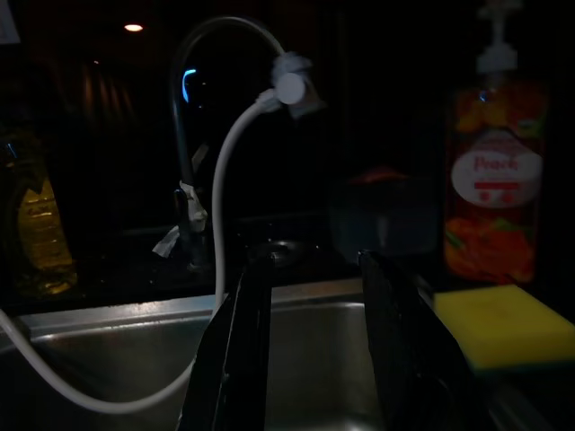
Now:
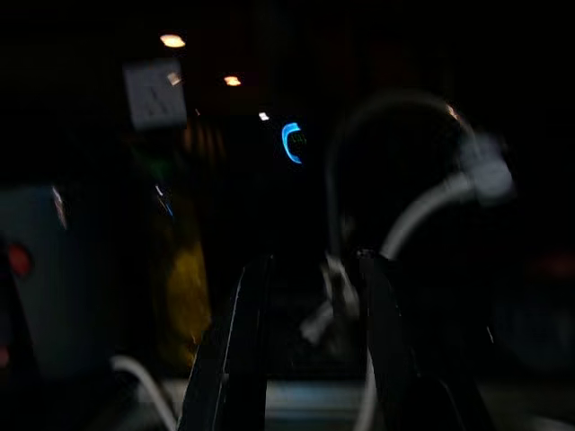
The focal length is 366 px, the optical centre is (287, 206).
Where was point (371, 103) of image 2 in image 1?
[196, 24]
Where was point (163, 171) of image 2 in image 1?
out of view
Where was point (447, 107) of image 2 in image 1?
[263, 28]
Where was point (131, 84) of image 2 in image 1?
out of view
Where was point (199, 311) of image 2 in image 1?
[54, 243]
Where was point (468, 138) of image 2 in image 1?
[278, 57]
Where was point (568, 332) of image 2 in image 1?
[376, 228]
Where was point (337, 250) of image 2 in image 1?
[188, 176]
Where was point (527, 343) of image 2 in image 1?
[350, 241]
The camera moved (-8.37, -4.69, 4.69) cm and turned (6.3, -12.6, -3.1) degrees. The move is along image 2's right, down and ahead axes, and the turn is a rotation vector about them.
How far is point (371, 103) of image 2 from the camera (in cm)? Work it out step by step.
Match in image 1: (196, 24)
Lens distortion: small
With the camera's turn undone = (196, 24) rotated by (-6.3, 12.6, 3.1) degrees = (289, 74)
Disparity in x = 289 - 371 = -82 px
Pixels from centre = 289 - 287 = 2 px
Depth = (focal length * move right - pixels from centre * move ahead) / disparity = (366 * (-8.37) - 2 * 4.69) / (-82) = (-3063.42 - 9.38) / (-82) = -3072.8 / (-82) = 37.5 cm
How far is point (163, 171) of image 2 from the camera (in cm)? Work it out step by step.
Match in image 1: out of view, so can't triangulate
Estimated depth ≈ 46.1 cm
